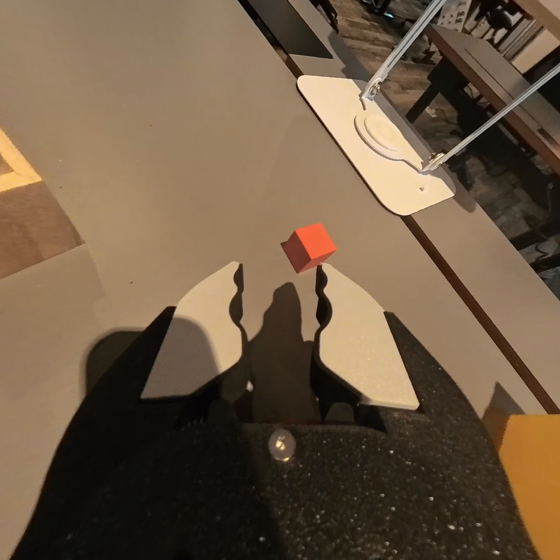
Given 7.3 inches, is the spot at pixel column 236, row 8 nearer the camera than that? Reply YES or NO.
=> NO
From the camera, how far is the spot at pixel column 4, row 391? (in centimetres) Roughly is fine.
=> about 11 centimetres
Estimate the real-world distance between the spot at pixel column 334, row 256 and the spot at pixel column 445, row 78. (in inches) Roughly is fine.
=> about 63 inches
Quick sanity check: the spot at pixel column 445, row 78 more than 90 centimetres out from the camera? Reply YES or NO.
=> YES
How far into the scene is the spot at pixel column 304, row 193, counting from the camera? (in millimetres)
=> about 226 millimetres
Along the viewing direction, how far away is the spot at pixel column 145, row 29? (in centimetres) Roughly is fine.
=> about 24 centimetres
